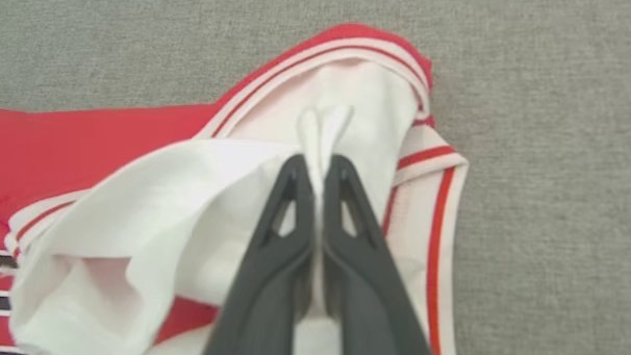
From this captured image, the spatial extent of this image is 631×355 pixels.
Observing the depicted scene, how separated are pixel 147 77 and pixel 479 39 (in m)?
0.14

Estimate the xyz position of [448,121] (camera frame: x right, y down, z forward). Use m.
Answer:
(0.049, -0.021, 0.187)

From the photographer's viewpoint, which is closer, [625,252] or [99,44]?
[625,252]

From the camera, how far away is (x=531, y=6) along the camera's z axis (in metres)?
0.20

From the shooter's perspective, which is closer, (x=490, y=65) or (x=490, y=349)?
(x=490, y=349)

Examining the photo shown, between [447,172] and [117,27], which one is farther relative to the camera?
[117,27]

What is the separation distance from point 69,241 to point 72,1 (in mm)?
182

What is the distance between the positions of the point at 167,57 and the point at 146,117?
0.119ft

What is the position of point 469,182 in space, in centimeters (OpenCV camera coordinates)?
(5.3, 0.2, 17.7)

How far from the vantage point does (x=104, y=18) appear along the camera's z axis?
9.82 inches

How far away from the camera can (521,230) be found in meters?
0.17

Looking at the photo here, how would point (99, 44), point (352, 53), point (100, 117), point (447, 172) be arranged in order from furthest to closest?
1. point (99, 44)
2. point (100, 117)
3. point (447, 172)
4. point (352, 53)

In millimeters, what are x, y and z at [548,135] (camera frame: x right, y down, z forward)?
(82, -15, 177)

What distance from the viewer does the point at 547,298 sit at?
158 millimetres

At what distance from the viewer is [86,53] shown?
0.24 metres

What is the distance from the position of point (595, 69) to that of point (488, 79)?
38mm

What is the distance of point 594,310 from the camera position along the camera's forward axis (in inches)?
6.09

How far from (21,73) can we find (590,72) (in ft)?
0.83

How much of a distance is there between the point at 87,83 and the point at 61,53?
0.03 metres

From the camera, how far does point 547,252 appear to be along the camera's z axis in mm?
163

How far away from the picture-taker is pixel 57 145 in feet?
0.68

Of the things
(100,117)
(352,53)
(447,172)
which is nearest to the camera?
(352,53)

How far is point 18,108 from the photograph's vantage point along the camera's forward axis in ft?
0.77
